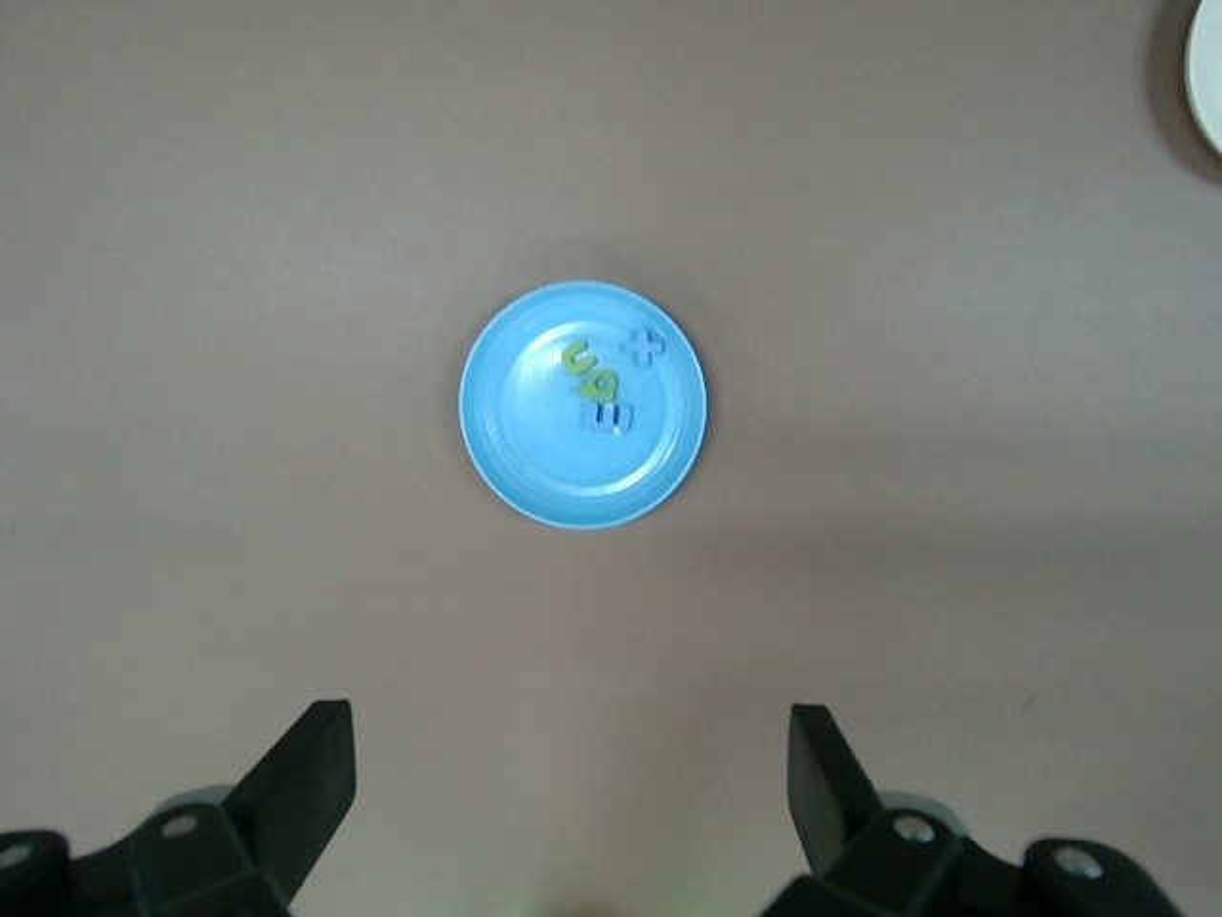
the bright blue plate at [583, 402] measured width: 19.9 centimetres
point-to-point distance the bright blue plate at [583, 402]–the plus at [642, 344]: 6.8 centimetres
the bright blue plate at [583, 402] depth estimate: 61.7 centimetres
